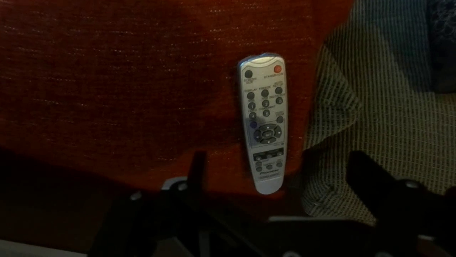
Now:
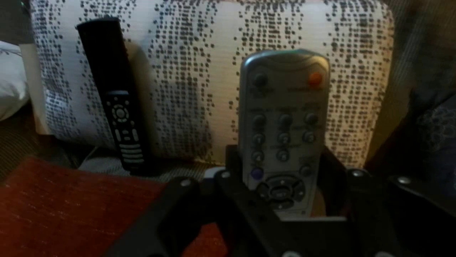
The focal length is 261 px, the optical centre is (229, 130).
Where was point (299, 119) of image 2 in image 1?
moved
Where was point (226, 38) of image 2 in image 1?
out of view
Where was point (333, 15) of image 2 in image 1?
out of view
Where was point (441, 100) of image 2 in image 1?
out of view
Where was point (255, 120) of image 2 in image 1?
moved
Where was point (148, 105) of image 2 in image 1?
out of view
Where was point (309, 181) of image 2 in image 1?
moved
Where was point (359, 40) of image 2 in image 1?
out of view
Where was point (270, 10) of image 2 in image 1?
out of view
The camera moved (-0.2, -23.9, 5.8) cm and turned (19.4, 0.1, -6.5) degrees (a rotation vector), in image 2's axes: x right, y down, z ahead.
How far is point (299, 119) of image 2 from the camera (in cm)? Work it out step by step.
Match in image 1: it moved, so can't triangulate
Depth by eye ≈ 14.2 cm
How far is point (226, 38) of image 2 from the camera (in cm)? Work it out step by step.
Match in image 1: out of view, so can't triangulate
Depth by eye ≈ 35.6 cm
